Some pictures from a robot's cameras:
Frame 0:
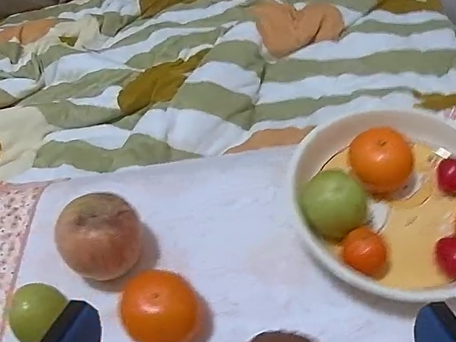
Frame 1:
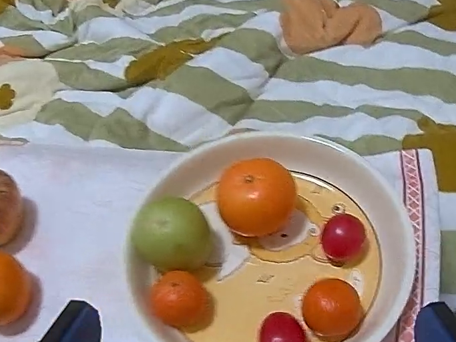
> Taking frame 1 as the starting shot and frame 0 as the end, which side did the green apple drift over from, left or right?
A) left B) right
A
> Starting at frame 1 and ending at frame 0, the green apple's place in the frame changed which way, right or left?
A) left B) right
B
